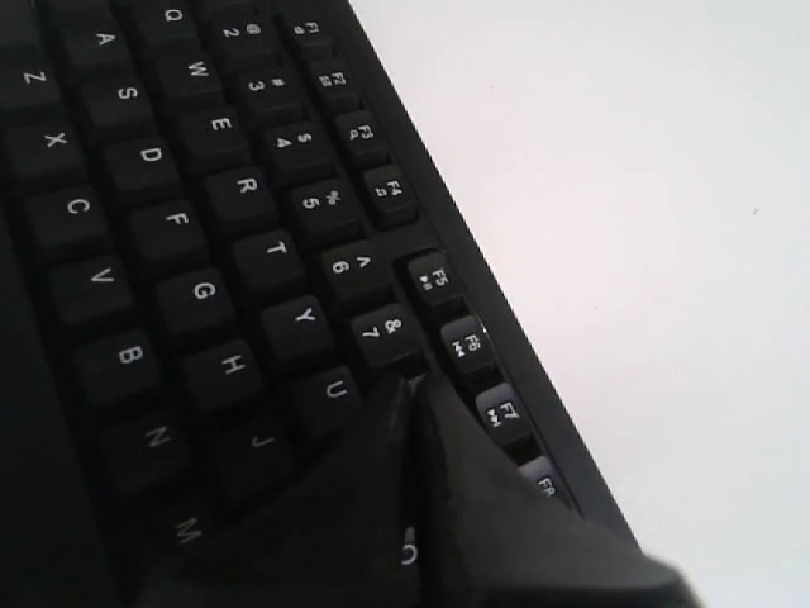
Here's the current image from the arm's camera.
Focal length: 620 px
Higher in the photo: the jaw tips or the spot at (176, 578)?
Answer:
In the photo, the jaw tips appear higher than the spot at (176, 578).
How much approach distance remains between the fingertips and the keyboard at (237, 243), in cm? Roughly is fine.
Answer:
To be level with the keyboard at (237, 243), the gripper must still advance 4 centimeters.
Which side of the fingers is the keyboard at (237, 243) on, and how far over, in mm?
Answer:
Centering the tool tip on the keyboard at (237, 243) calls for a sideways translation of 42 millimeters to the left.
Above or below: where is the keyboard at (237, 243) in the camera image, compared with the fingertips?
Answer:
The keyboard at (237, 243) appears above the fingertips in the camera image.
